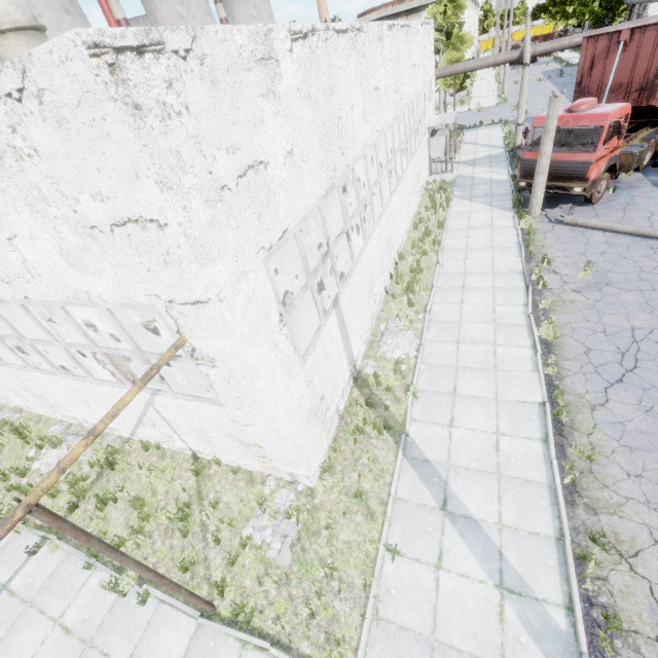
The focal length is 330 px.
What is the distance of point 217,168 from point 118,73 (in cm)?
133

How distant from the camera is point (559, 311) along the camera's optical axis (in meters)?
10.1

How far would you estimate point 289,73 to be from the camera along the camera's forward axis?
5668 millimetres

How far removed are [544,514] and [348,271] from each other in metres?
6.87

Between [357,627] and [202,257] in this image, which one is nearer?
[202,257]

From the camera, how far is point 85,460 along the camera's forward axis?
934 centimetres

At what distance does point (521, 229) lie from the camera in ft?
47.2

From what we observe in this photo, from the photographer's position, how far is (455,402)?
27.8 ft

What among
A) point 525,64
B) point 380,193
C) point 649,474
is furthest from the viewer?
point 525,64

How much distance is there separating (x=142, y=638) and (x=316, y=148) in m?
9.95

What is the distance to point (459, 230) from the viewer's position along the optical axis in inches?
612

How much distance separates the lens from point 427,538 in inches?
249

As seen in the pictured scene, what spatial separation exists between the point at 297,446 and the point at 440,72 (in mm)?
27212

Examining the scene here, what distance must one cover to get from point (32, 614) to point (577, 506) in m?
11.1

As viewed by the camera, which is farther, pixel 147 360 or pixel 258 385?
pixel 147 360

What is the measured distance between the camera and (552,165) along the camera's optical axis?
13727mm

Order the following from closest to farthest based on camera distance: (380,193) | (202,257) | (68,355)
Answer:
(202,257)
(68,355)
(380,193)

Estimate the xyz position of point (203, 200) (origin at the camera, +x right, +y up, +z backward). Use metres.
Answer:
(-1.54, 1.57, -4.03)

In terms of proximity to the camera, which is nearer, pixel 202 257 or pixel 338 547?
pixel 202 257

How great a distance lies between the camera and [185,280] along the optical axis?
14.0 feet

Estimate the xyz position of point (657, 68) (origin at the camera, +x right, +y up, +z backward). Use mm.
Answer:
(12691, 10069, -12711)

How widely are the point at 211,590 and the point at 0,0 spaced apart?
2731 cm

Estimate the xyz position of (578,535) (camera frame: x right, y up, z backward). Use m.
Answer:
(4.44, -3.67, -5.86)
